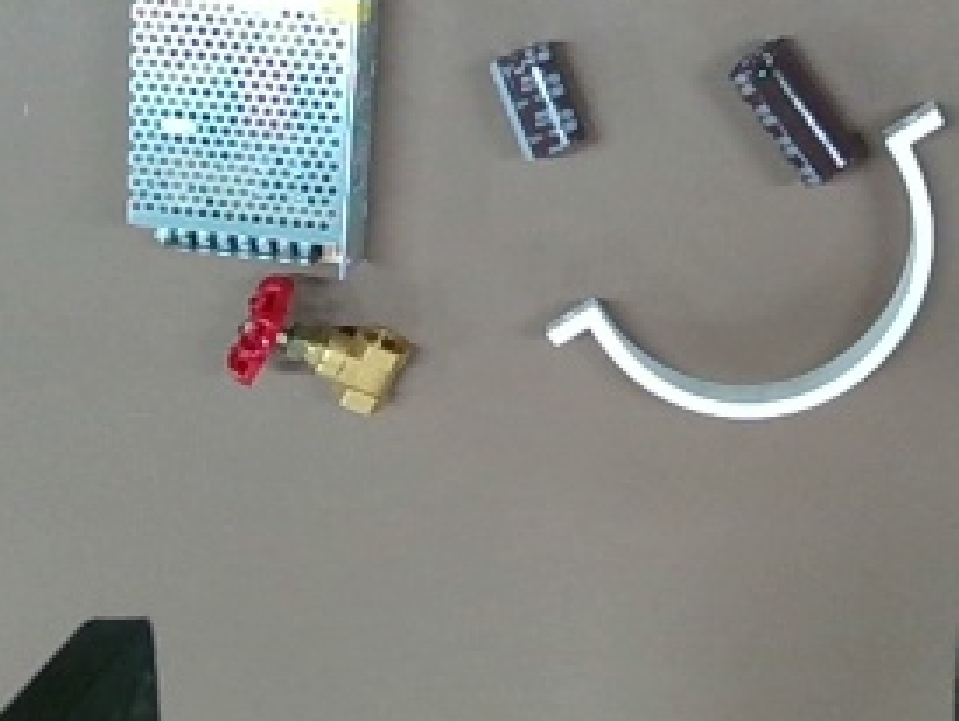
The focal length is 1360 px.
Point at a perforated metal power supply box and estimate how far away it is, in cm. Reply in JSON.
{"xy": [253, 64], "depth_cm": 58.2}
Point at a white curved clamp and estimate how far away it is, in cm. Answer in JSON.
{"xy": [743, 400], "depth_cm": 61.6}
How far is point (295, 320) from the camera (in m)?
0.638
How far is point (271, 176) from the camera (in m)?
0.591
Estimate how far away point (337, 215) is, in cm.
58.9
